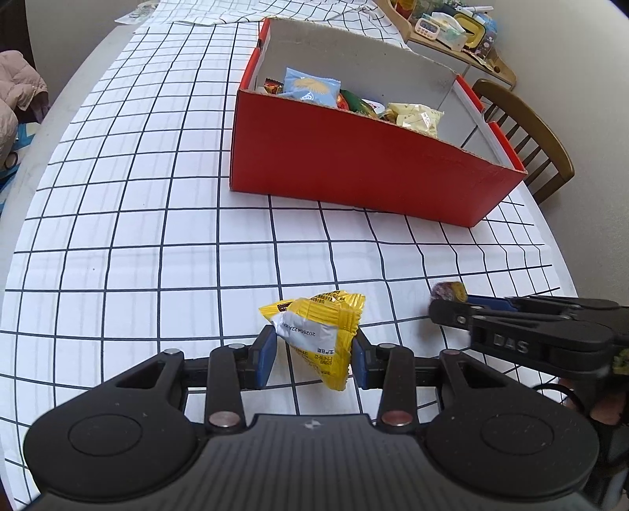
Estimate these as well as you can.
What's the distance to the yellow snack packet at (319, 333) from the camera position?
The depth of the yellow snack packet at (319, 333) is 143 mm.
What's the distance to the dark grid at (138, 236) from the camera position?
The depth of the dark grid at (138, 236) is 221 mm.
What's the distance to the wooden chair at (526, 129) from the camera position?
The depth of the wooden chair at (526, 129) is 731 mm.
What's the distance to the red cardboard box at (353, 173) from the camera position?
The depth of the red cardboard box at (353, 173) is 246 mm.
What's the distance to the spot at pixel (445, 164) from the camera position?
The depth of the spot at pixel (445, 164) is 225 mm.
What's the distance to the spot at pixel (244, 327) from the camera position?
The depth of the spot at pixel (244, 327) is 211 mm.
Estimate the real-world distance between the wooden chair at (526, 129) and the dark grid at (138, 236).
The distance from the wooden chair at (526, 129) to the dark grid at (138, 236) is 1109 mm.
